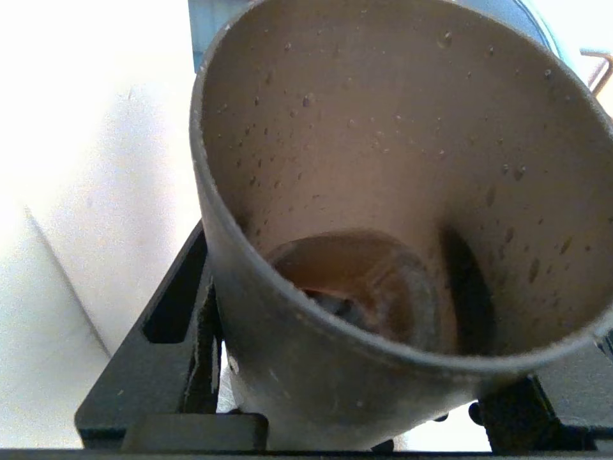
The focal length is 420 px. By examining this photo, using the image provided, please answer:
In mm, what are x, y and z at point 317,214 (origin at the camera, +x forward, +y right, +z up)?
(167, 4, 6)

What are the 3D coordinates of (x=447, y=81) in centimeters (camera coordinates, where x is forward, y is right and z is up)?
(12.1, 4.1, 4.3)

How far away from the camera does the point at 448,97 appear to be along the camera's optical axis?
4.87 inches

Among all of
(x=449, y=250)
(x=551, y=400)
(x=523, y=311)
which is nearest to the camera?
(x=551, y=400)

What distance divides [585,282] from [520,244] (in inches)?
1.05

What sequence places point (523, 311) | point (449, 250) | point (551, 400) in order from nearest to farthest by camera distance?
1. point (551, 400)
2. point (523, 311)
3. point (449, 250)

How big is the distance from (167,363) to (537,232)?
0.095m

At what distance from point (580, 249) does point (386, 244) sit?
7.9 centimetres

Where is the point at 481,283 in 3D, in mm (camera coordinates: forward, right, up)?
(128, 54, -17)

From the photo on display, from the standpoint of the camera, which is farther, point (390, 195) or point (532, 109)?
point (390, 195)

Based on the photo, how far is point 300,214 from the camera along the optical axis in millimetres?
164

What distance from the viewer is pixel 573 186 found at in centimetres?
9.7

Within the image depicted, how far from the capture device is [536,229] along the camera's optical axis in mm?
107

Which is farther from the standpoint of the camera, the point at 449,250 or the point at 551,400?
the point at 449,250

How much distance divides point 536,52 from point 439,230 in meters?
0.062

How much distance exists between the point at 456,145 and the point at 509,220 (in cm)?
2.8

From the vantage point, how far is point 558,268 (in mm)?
98

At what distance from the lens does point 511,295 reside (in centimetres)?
11.4

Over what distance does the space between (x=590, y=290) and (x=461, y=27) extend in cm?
7.3

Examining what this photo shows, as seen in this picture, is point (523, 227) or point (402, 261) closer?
point (523, 227)

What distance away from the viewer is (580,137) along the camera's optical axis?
0.311 feet

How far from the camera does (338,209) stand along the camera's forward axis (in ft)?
0.545

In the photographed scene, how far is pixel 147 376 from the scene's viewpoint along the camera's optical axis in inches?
3.41
